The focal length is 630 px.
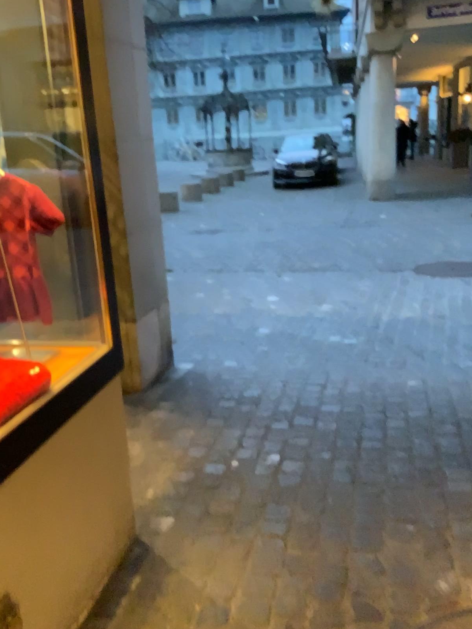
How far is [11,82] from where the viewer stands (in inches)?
121

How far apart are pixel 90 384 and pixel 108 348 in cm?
15

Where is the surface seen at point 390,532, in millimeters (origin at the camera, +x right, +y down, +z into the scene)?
(503, 712, 2079)

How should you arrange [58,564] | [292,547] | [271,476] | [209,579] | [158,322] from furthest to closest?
[158,322]
[271,476]
[292,547]
[209,579]
[58,564]

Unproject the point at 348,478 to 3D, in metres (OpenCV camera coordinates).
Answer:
(0.43, 0.62, 2.41)

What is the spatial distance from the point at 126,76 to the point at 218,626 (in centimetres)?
240

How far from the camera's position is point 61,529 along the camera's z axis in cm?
168

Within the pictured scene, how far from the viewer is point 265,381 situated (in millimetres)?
3437

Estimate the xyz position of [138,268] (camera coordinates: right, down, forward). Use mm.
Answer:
(-561, -261, 3632)

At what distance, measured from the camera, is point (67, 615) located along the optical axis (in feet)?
5.64

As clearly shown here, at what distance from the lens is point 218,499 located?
2.33m

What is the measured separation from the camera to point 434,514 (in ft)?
7.09

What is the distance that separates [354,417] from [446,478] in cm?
64

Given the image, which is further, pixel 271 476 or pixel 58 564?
pixel 271 476

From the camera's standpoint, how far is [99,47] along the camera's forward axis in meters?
2.89

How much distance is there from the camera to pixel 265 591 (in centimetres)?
185

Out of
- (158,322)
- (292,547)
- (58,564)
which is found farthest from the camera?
(158,322)

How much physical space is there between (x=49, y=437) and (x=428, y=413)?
193 cm

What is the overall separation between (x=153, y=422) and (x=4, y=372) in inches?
59.4

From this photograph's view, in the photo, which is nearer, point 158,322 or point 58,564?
point 58,564

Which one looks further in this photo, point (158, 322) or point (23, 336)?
point (158, 322)

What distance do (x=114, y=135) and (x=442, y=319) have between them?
2653 mm

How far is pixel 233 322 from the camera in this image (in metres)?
4.59
